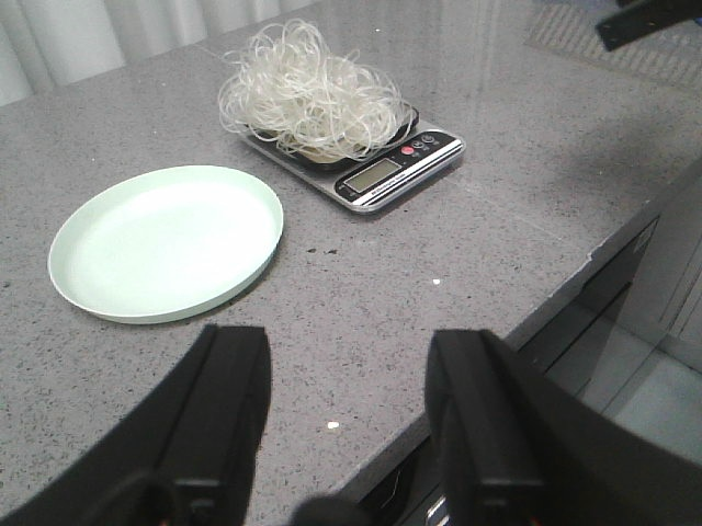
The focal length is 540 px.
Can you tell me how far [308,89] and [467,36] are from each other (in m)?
0.402

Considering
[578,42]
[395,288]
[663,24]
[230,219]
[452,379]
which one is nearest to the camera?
[452,379]

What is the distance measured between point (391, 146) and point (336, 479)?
31.0 cm

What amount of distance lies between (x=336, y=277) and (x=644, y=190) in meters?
0.289

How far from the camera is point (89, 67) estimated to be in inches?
28.58

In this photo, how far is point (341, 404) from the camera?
33.5 cm

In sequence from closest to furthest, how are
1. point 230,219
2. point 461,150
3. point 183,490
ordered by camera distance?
point 183,490
point 230,219
point 461,150

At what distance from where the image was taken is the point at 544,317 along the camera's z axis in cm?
40.4

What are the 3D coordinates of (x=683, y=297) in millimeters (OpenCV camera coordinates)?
(727, 129, 1188)

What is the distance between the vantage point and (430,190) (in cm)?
49.8

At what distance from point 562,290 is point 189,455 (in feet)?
1.231

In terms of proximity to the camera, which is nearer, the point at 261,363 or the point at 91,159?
the point at 261,363

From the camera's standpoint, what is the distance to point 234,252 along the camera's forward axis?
43.7 centimetres

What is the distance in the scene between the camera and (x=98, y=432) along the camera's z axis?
0.330m

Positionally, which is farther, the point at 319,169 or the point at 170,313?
the point at 319,169

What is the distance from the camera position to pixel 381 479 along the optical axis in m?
0.328

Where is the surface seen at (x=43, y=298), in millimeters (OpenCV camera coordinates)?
(-237, 46, 416)

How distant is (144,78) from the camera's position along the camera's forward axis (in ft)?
2.341

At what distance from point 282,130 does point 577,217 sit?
265 mm

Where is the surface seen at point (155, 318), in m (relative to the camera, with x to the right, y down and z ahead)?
(-0.135, 0.055, 0.372)

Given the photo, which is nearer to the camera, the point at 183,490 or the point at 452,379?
the point at 183,490

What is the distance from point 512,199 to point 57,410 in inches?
15.14

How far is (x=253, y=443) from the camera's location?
97mm
